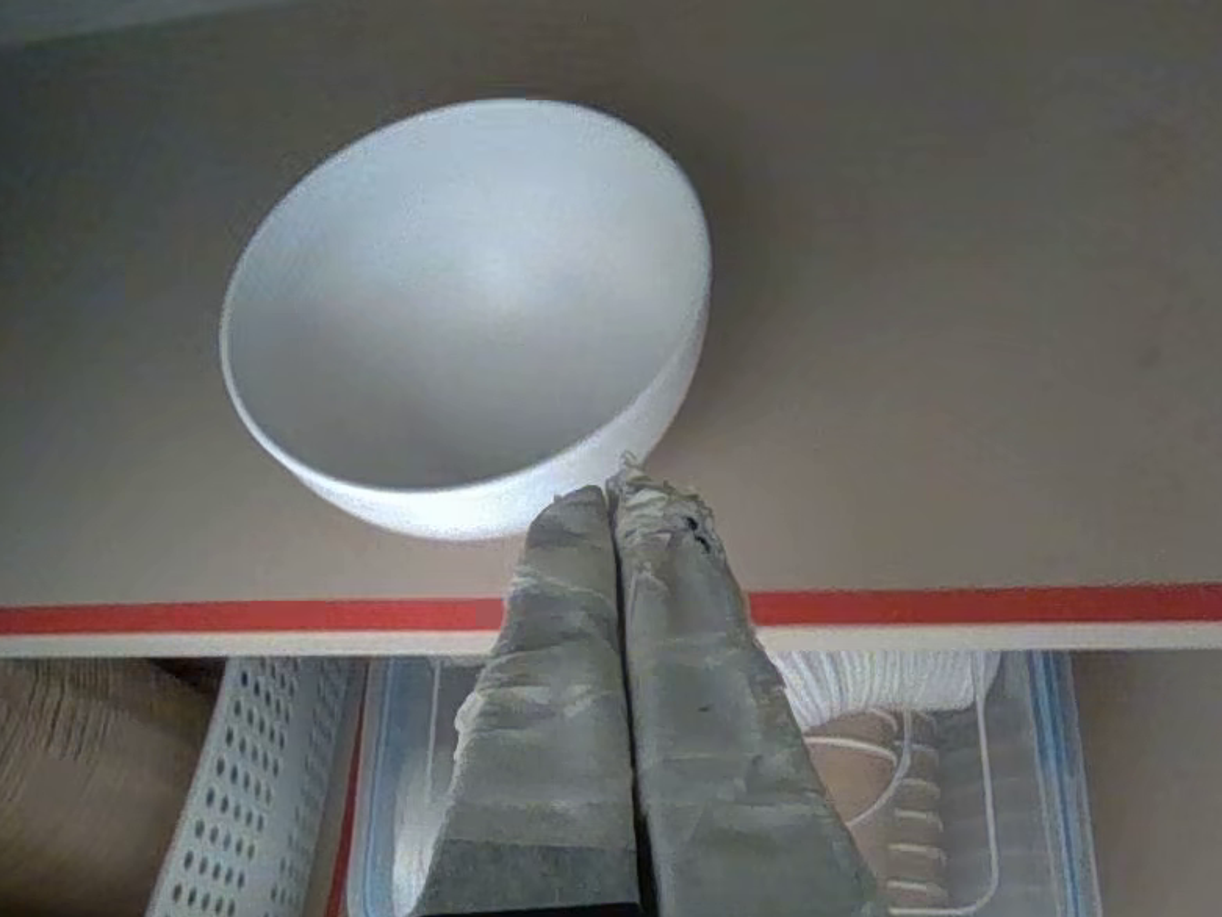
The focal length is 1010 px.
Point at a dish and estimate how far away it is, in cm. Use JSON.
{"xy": [463, 312], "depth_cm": 29.9}
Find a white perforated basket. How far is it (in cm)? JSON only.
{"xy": [230, 814], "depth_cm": 55.5}
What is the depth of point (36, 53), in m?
0.417
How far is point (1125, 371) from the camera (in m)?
0.263
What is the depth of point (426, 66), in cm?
36.6
